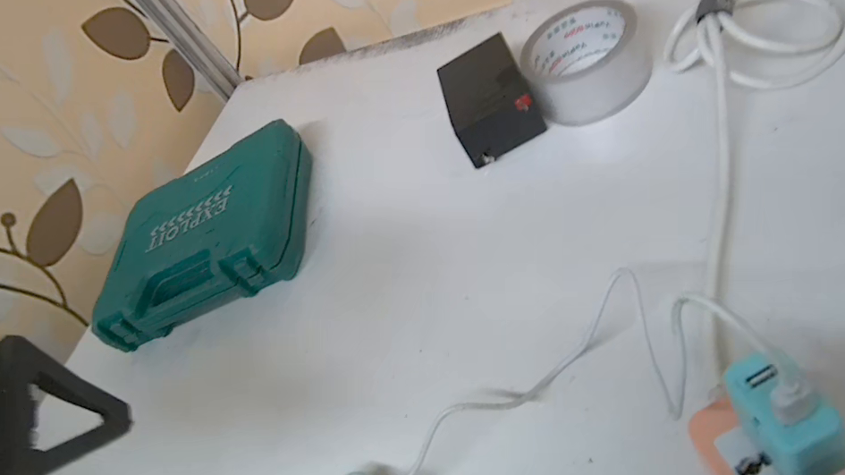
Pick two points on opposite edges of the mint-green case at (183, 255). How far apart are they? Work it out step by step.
Physical span ≈ 26.6 cm
Endpoints: (95, 307), (308, 184)
Apparent span = √((308 - 95)² + (307 - 184)²) = 246 px
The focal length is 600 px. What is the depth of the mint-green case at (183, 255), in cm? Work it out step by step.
Depth = focal length × physical span / apparent span = 600 × 26.6 / 246 = 64.9 cm
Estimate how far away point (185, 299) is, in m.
0.598
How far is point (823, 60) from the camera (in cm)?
40.5
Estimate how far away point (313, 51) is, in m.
0.851
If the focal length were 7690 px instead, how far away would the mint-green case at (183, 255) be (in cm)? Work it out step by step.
Depth = focal length × physical span / apparent span = 7690 × 26.6 / 246 = 831.5 cm
